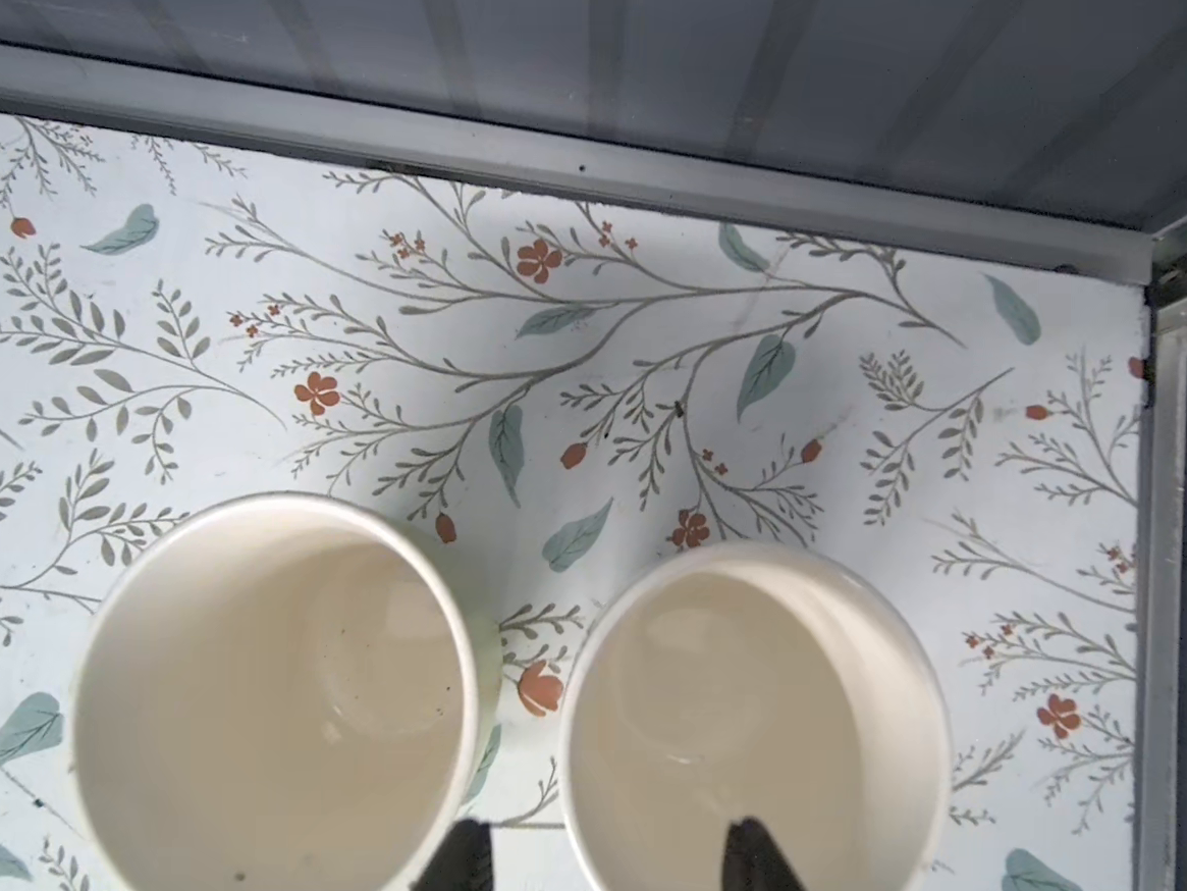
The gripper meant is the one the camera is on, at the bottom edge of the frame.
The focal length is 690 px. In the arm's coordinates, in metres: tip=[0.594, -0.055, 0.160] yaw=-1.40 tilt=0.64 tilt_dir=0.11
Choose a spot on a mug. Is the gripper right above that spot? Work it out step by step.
Mug: at (352, 644)
Spot straight below the gripper: (594, 771)
Gap right in the picture ≈ -0.081 m
Gap up in the picture ≈ 0.018 m
Picture right, in the arm's axes = (cos(yaw), sin(yaw)) = (cos(-1.40), sin(-1.40)) = (0.170, -0.985)
Picture up, in the arm's axes = (-sin(yaw), cos(yaw)) = (0.985, 0.170)
Move = gap right × picture right + gap up × picture up = -0.081 × (0.170, -0.985) + 0.018 × (0.985, 0.170) = (0.004, 0.083) m
Target = tip + move = (0.594, -0.055) + (0.004, 0.083) = (0.598, 0.028) m
Distance to move = √(0.004² + 0.083²) = 0.083 m
Lined up (within 0.02 m)? 0.083 ≥ 0.02, so no
